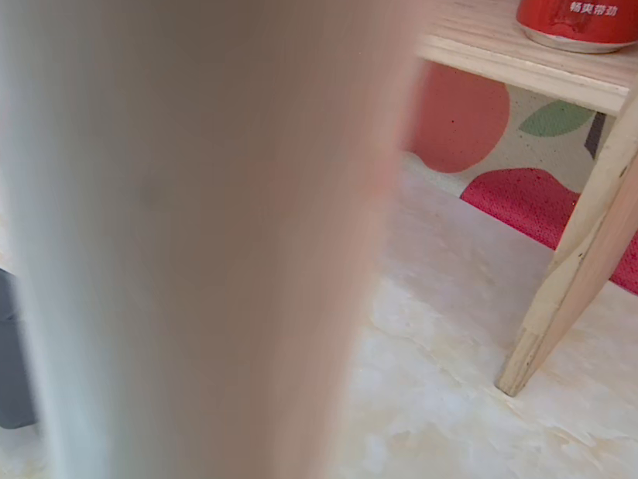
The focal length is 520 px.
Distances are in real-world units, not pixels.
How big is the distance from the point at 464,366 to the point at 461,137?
11.12 inches

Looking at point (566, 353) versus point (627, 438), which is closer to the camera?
point (627, 438)

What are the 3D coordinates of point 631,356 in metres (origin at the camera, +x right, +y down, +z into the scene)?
(0.227, 0.083, 0.486)

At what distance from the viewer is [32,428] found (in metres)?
0.324

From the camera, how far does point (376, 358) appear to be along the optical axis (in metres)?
0.434

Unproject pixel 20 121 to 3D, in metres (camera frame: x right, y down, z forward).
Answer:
(-0.034, -0.013, 0.053)

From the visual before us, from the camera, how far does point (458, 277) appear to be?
528mm

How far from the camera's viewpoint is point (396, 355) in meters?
0.442

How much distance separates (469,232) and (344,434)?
27.9cm

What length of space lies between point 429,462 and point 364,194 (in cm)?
34.1

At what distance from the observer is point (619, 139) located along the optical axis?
317mm

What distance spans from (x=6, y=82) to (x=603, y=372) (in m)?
0.489

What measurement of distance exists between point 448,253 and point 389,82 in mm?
498

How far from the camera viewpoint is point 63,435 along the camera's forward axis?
0.064 m

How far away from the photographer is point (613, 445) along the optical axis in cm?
41.6

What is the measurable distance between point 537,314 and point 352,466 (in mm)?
151

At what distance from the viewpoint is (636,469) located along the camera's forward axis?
1.332 ft

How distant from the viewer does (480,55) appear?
0.350 m

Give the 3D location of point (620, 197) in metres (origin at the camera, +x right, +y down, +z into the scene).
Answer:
(0.160, -0.023, 0.347)
